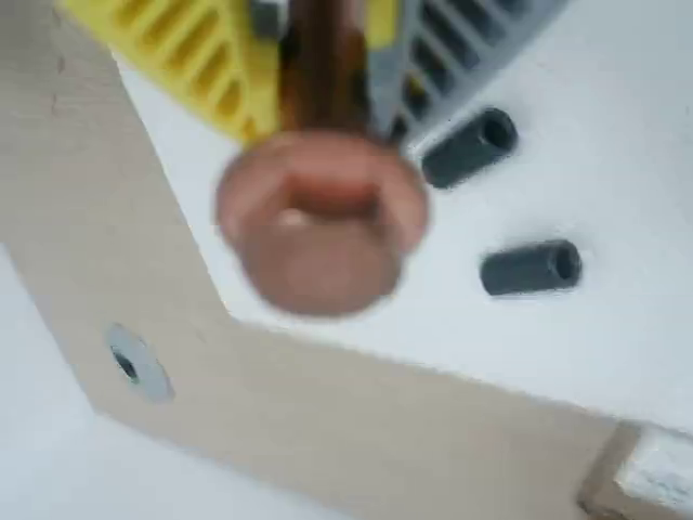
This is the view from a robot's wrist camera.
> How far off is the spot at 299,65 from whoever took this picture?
7.5 cm
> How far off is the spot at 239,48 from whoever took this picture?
7.0 cm
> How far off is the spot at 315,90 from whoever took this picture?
7.3 cm
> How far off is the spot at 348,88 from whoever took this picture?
7.5 cm
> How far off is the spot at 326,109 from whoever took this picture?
7.2 cm
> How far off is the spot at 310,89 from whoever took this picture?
7.3 cm
